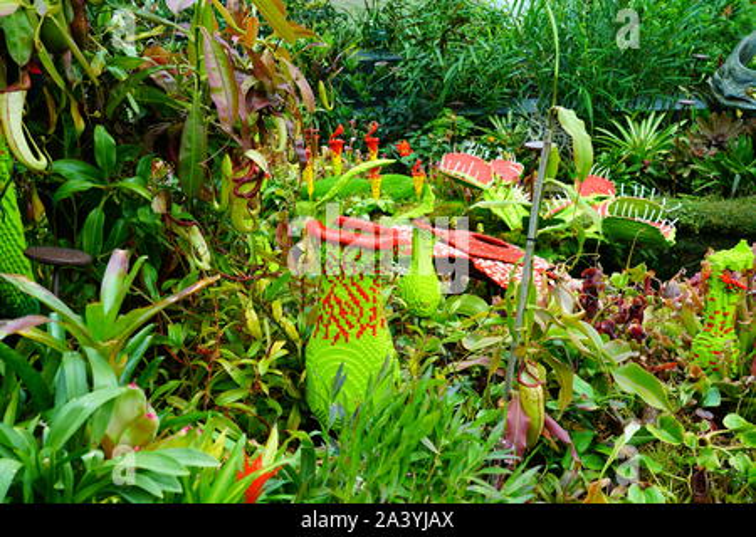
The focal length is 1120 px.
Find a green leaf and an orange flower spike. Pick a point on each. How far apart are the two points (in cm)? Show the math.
Green leaf: pixel (194, 150), depth ~ 238.4 cm
Orange flower spike: pixel (373, 156), depth ~ 412.2 cm
Gap across the image ~ 40.7 cm
Depth gap = 412.2 - 238.4 = 173.8 cm
Distance = sqrt(gap across the image**2 + depth gap**2) = sqrt(40.7**2 + 173.8**2) = 178.5 cm
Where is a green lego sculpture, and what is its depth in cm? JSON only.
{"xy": [348, 329], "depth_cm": 255.1}
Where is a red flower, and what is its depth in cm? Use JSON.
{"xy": [257, 480], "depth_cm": 212.8}
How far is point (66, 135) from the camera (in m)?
2.516
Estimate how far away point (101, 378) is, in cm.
214.5
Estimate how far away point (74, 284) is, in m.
2.525
